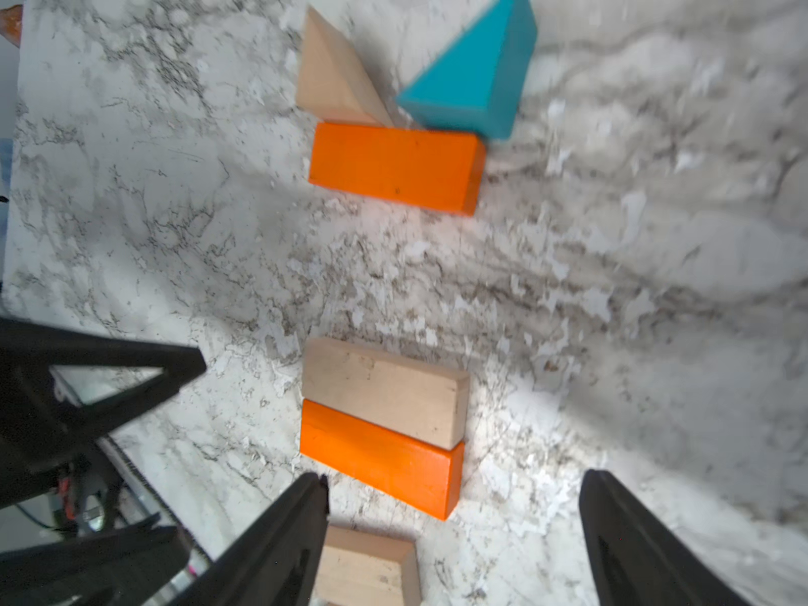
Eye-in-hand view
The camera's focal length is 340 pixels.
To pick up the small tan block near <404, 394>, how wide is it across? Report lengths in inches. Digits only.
1.3
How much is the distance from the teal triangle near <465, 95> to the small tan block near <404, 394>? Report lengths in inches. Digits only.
4.5
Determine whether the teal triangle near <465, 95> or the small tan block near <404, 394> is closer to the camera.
teal triangle
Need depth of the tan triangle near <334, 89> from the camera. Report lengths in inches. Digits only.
5.7
